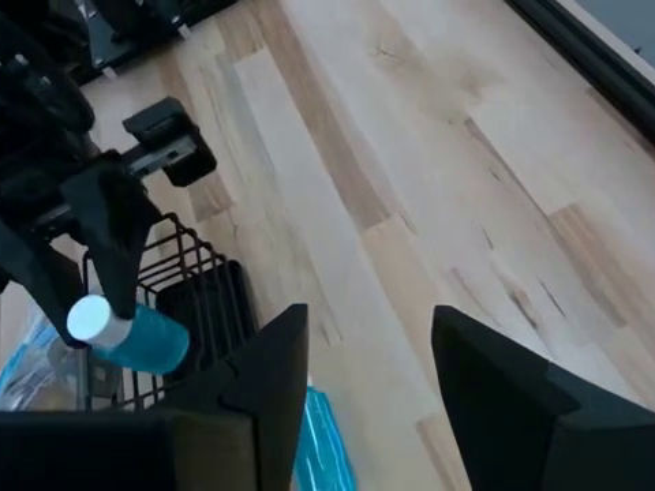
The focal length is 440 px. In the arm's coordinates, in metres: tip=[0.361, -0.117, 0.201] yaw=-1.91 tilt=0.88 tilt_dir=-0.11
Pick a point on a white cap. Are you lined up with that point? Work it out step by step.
White cap: pixel (116, 328)
Going straight down, the gripper lands at: (431, 421)
Error right in the picture ≈ -0.138 m
Error up in the picture ≈ 0.031 m
Picture right, in the arm's axes = (cos(yaw), sin(yaw)) = (cos(-1.91), sin(-1.91)) = (-0.333, -0.943)
Picture up, in the arm's axes = (-sin(yaw), cos(yaw)) = (0.943, -0.333)
Move = error right × picture right + error up × picture up = -0.138 × (-0.333, -0.943) + 0.031 × (0.943, -0.333) = (0.075, 0.120) m
Goal = tip + move = (0.361, -0.117) + (0.075, 0.120) = (0.436, 0.003) m
Length of the move = √(0.075² + 0.120²) = 0.142 m
Lined up (within 0.02 m)? 0.142 ≥ 0.02, so no
